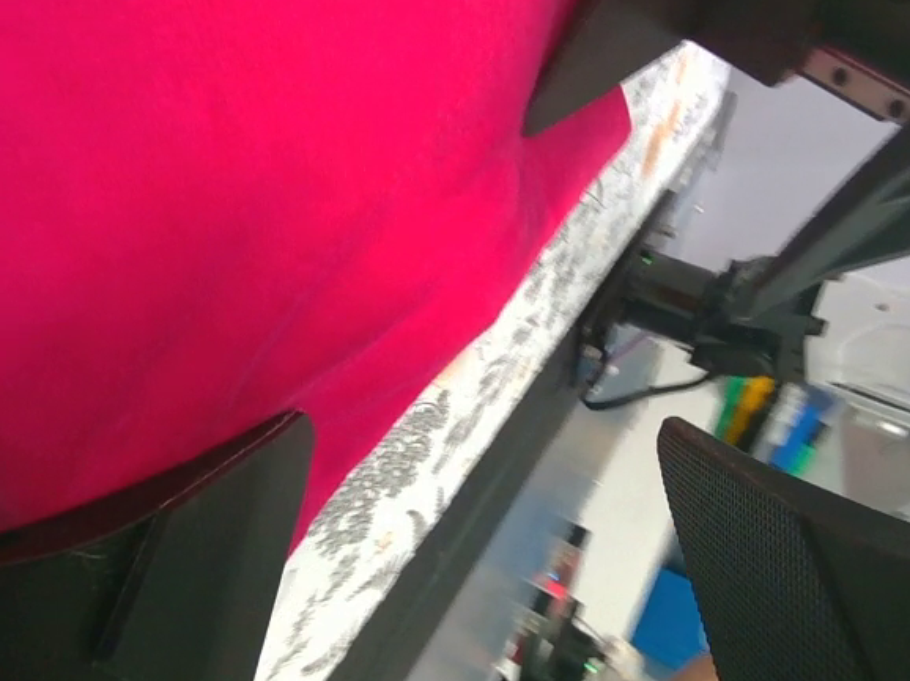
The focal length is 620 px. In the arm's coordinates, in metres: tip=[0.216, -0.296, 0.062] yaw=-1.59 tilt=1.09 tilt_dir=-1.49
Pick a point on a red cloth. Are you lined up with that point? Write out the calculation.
Red cloth: at (274, 194)
Where the gripper would land, going straight down: (362, 377)
Error right in the picture ≈ -0.015 m
Error up in the picture ≈ 0.064 m
Picture right, in the arm's axes = (cos(yaw), sin(yaw)) = (cos(-1.59), sin(-1.59)) = (-0.019, -1.000)
Picture up, in the arm's axes = (-sin(yaw), cos(yaw)) = (1.000, -0.019)
Move = error right × picture right + error up × picture up = -0.015 × (-0.019, -1.000) + 0.064 × (1.000, -0.019) = (0.064, 0.014) m
New position = tip + move = (0.216, -0.296) + (0.064, 0.014) = (0.280, -0.282) m
Length of the move = √(0.064² + 0.014²) = 0.066 m
Lined up (within 0.02 m)? 0.066 ≥ 0.02, so no
